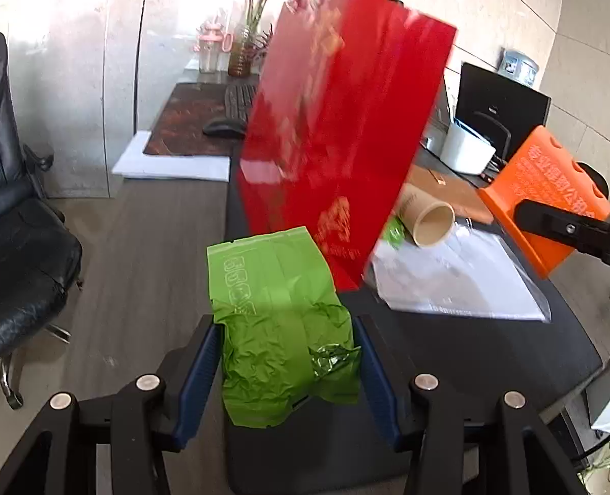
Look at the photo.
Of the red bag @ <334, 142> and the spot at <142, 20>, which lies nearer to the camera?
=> The red bag @ <334, 142>, by the look of it.
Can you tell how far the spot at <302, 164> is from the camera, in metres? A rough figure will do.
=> 0.23 m from the camera.
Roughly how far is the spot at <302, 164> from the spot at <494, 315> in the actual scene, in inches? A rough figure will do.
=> About 13 in, straight-line.
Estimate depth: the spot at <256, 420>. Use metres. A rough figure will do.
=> 0.10 m.
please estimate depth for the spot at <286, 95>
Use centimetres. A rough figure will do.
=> It's 27 cm away.
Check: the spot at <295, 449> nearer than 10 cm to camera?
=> Nope
